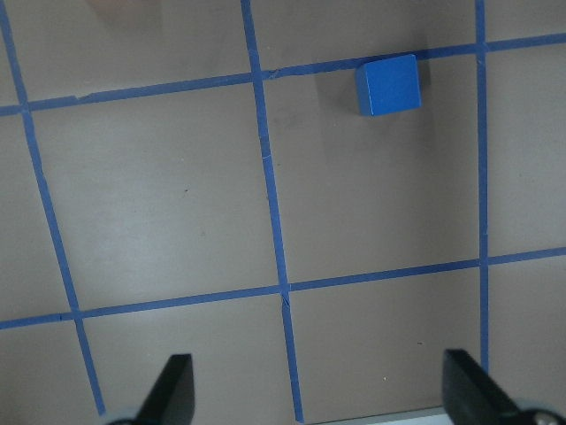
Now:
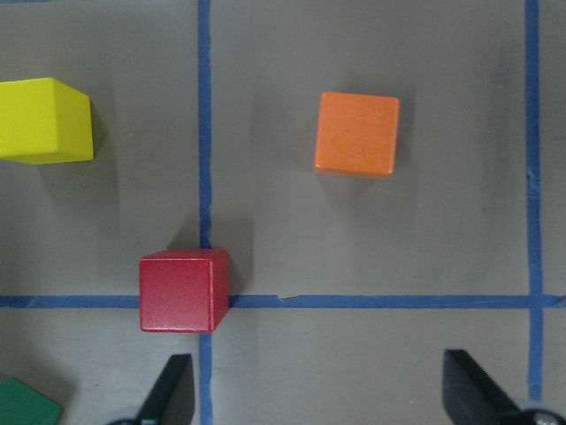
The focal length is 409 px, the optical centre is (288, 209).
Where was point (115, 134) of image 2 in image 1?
out of view
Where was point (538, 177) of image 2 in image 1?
out of view
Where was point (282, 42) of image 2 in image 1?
out of view
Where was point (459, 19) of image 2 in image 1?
out of view
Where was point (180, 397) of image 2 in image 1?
on the gripper
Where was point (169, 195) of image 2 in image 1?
out of view
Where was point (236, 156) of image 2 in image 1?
out of view
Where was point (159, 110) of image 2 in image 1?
out of view
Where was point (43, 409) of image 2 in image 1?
out of view
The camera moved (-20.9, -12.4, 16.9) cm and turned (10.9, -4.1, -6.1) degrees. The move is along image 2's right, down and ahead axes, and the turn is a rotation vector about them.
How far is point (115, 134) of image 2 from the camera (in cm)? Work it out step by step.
In image 1: out of view, so can't triangulate
Estimated depth: about 29.1 cm
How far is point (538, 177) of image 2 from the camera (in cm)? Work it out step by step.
In image 1: out of view, so can't triangulate
Estimated depth: about 27.9 cm
